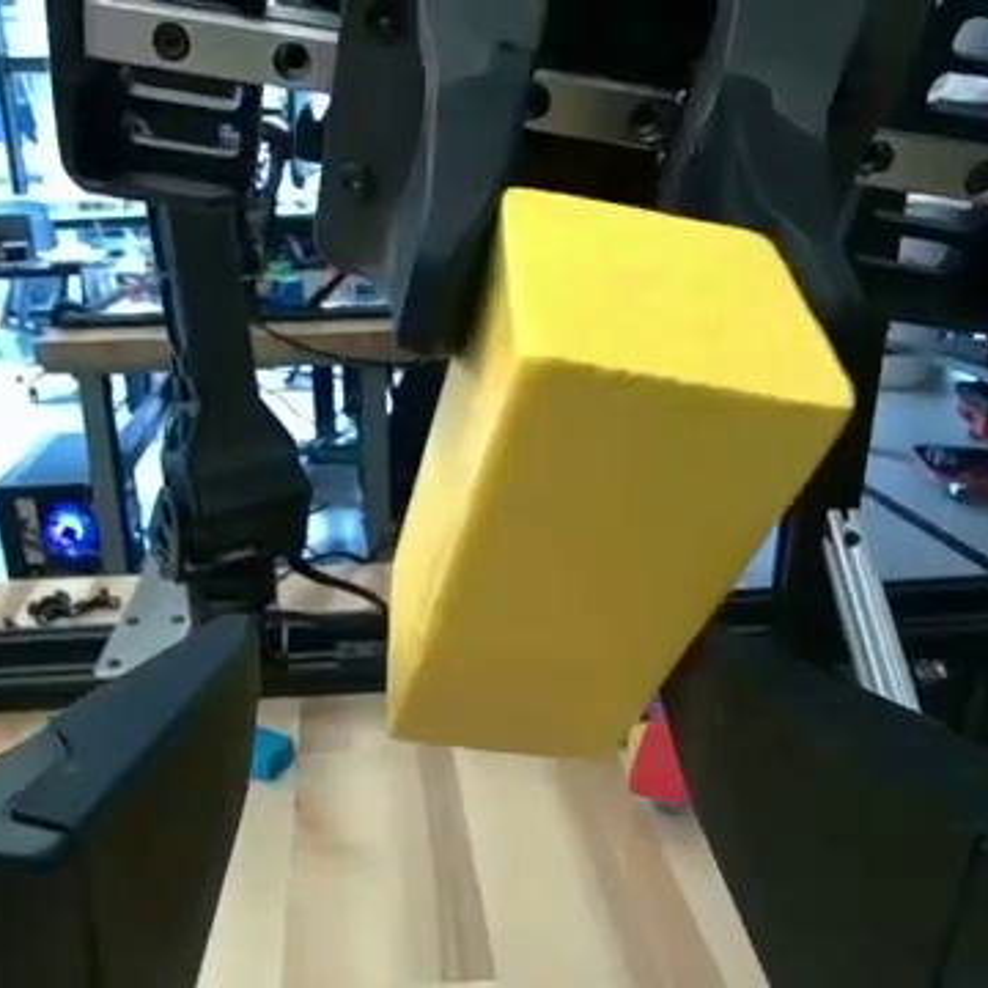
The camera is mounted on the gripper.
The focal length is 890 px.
<question>Would moving the blue block at <275, 750> leftward in the camera view bring it horizontally closer to the yellow block at <646, 393>?</question>
<answer>no</answer>
<question>If some code reports x(the yellow block at <646, 393>) > x(the blue block at <275, 750>) for this photo, which way across the image, left or right, does its x-axis run?</question>
<answer>right</answer>
<question>With y pointing up, when moving the mouse from the blue block at <275, 750> to the yellow block at <646, 393>, is the vertical offset negative or positive?</question>
<answer>positive</answer>
<question>If this image loads line by line from the top down, which of the yellow block at <646, 393> or the blue block at <275, 750> appears on screen first?</question>
<answer>the yellow block</answer>
